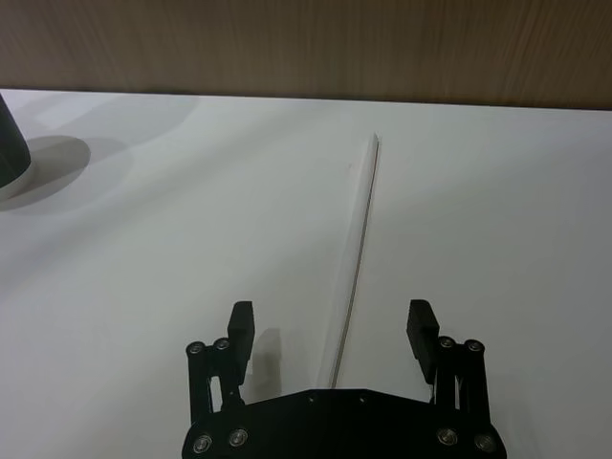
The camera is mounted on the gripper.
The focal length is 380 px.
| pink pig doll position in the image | Not in the image |
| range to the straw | 8.9 in |
